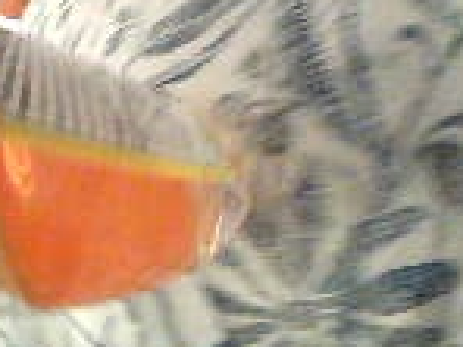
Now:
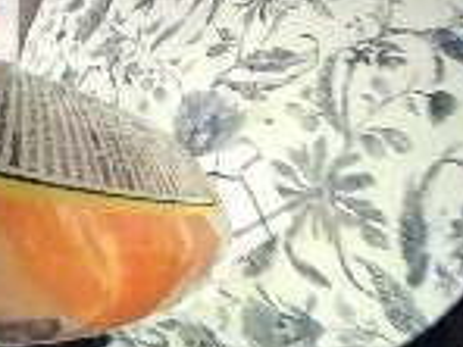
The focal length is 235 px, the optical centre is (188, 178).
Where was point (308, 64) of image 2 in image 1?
[254, 1]
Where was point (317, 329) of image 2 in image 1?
out of view
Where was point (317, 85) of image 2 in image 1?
[283, 38]
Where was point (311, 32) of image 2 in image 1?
out of view
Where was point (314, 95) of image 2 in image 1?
[279, 61]
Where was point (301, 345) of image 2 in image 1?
out of view
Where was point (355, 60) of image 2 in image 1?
out of view
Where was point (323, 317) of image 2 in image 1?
out of view
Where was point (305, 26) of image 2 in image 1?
out of view
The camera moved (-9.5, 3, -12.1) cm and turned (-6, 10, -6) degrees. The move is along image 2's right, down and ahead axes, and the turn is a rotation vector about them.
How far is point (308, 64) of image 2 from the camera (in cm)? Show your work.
Same point in image 1: (254, 1)
Lens distortion: too large to triangulate
Depth ≈ 20.1 cm
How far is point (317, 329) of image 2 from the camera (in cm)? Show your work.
Same point in image 1: out of view, so can't triangulate
Depth ≈ 19.7 cm
